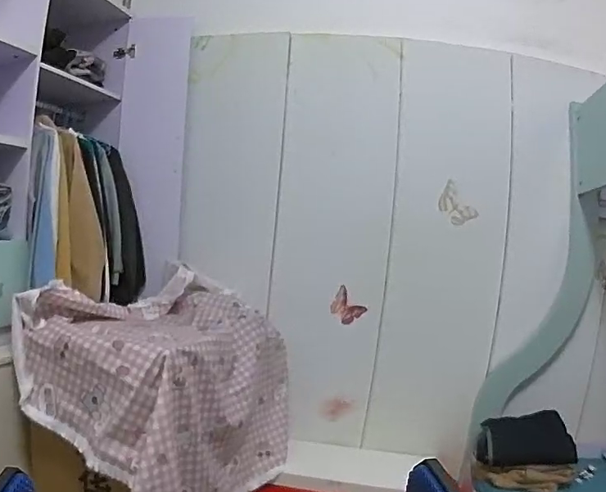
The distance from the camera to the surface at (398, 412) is 5.6 ft.
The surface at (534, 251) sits 5.4 ft from the camera.
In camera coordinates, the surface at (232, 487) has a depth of 4.3 ft.
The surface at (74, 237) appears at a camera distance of 4.6 ft.
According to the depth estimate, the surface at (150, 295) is 5.9 ft from the camera.
